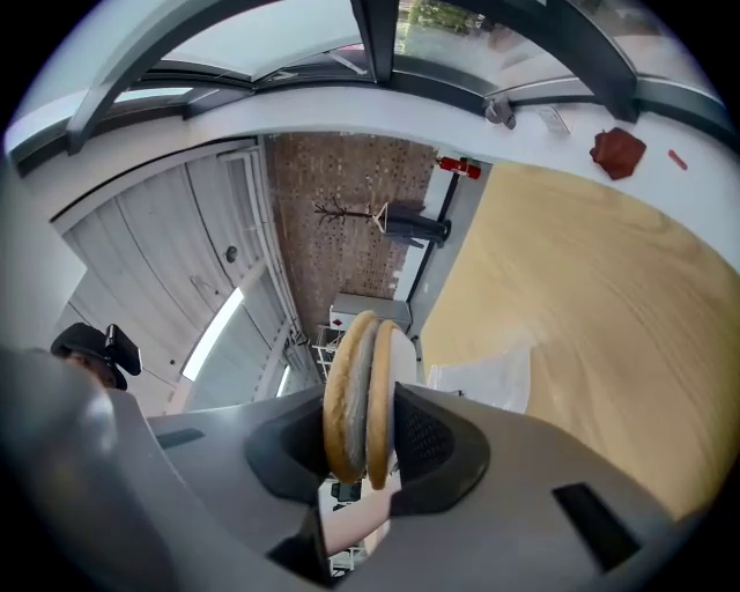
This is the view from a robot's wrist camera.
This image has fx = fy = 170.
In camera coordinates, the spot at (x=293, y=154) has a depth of 6 feet.
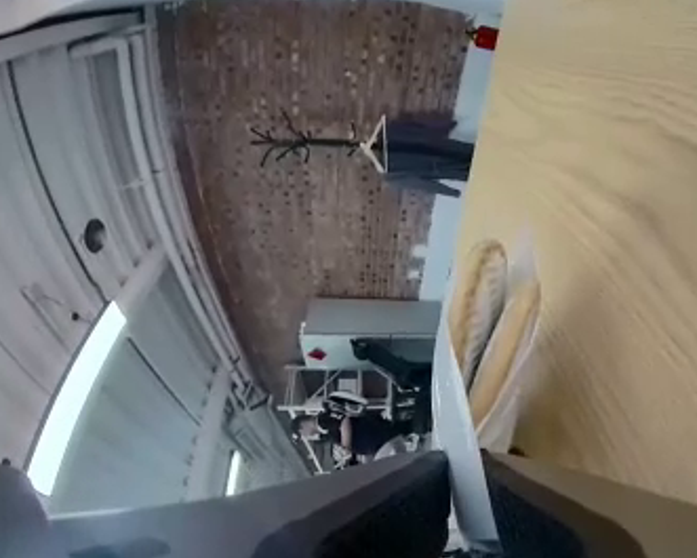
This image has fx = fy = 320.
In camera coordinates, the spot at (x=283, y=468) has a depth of 18 feet.
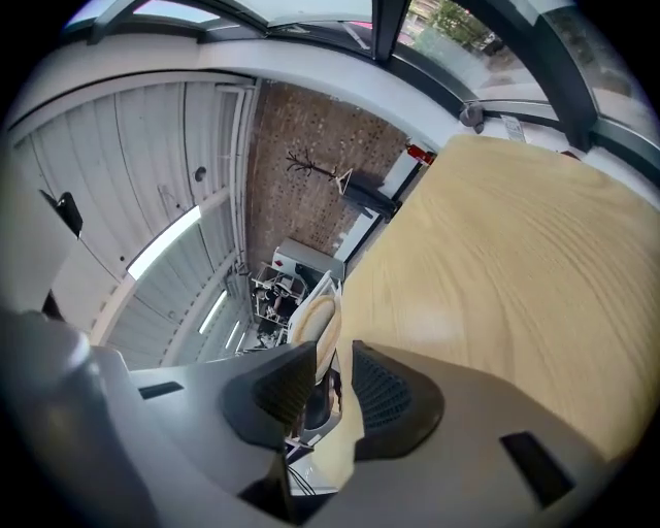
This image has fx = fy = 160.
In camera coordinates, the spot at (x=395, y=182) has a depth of 7 feet.
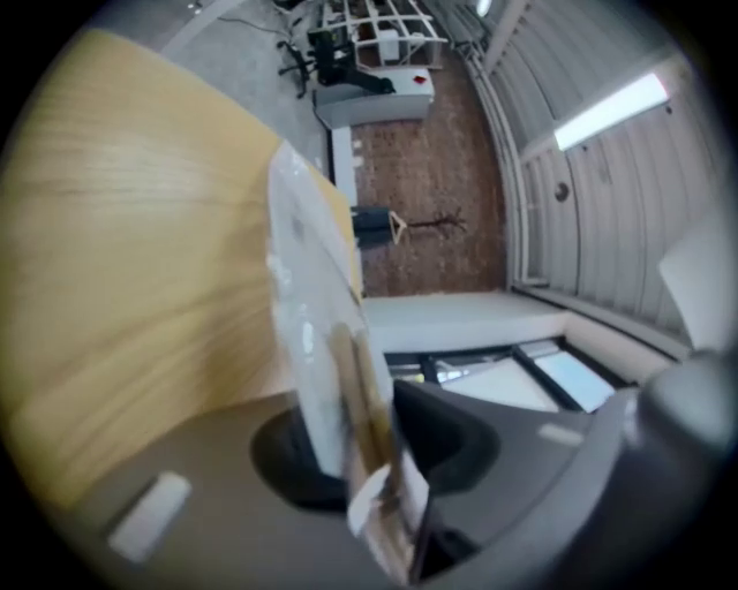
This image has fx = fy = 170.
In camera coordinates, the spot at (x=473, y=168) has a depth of 6 feet.
